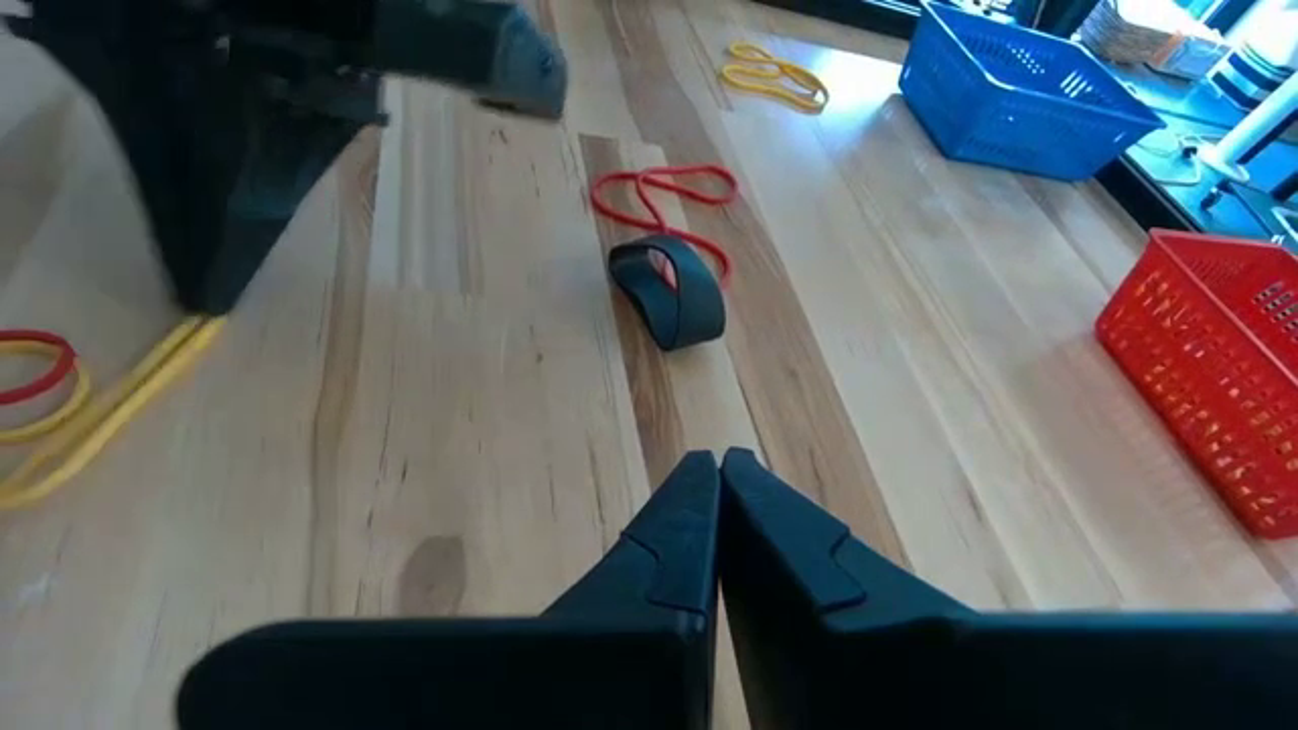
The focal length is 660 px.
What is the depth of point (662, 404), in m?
0.233
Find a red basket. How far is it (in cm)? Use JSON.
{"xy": [1197, 325], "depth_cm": 29.9}
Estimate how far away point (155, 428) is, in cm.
17.4
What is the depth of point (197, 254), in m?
0.183
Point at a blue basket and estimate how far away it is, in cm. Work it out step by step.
Pixel: (1021, 104)
Opposite edges: (903, 69), (1143, 137)
Size in the image = √((1143 - 903)² + (137 - 69)²) = 249 px
Physical size ≈ 16.4 cm
Depth = focal length × physical size / size in the image = 660 × 16.4 / 249 = 43.5 cm
